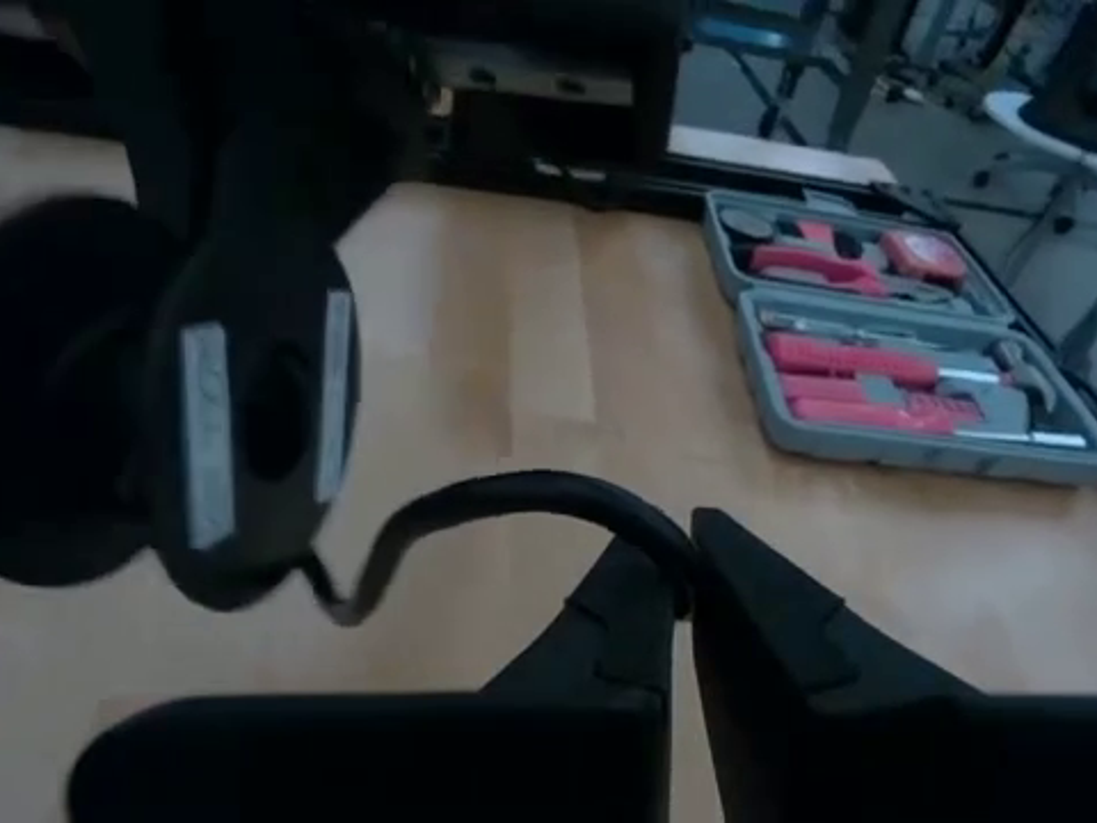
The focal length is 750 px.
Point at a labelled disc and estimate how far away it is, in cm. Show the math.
Position in the image: (19, 410)
Endpoints: (15, 580), (58, 198)
Size in the image = √((58 - 15)² + (580 - 198)²) = 384 px
Real size ≈ 5.9 cm
Distance from the camera = focal length · real size / size in the image = 750 · 5.9 / 384 = 11.5 cm
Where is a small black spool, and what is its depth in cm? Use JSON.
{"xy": [74, 430], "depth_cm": 11.3}
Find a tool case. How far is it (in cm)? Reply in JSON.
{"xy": [908, 266], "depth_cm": 51.6}
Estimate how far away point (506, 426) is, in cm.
35.4
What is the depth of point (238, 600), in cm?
13.0
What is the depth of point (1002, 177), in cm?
317.1
